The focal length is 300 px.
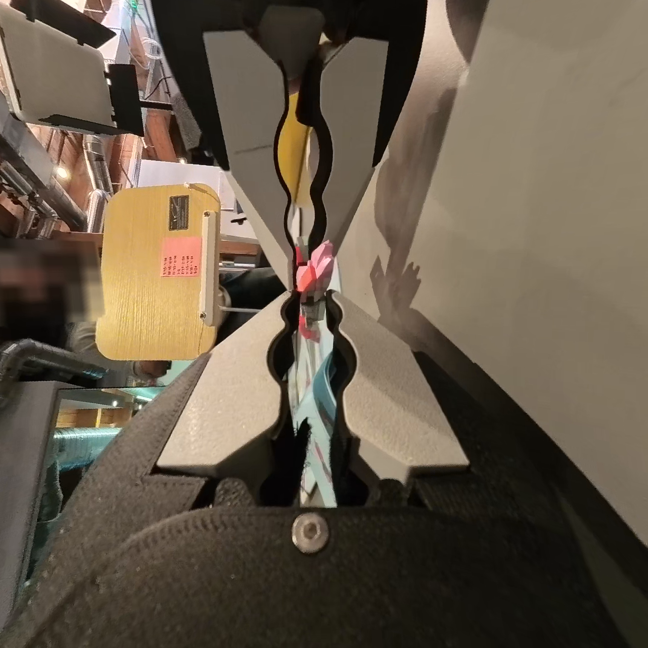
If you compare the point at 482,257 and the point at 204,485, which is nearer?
the point at 204,485

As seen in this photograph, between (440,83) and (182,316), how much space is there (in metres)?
0.532

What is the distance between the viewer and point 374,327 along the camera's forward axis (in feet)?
0.356

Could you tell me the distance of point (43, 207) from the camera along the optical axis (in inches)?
100.26

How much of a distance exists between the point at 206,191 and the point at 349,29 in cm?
54.6

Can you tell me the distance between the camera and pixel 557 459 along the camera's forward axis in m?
0.075

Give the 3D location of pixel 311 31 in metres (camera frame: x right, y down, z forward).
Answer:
(-0.005, -0.113, 0.118)

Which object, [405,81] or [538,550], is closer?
[538,550]

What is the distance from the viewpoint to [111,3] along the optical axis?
4.319m

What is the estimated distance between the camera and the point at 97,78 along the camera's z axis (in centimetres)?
81.2

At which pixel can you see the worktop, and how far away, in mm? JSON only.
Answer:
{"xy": [540, 159], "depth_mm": 81}

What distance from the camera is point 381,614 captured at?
42mm

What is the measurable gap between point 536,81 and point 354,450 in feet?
0.349

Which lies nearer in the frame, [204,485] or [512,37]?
[204,485]

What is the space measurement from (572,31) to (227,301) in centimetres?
71.4

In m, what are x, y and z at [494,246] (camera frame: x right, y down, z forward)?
(0.052, -0.024, 0.095)

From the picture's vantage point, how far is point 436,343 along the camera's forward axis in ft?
0.406

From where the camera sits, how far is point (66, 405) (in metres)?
3.072
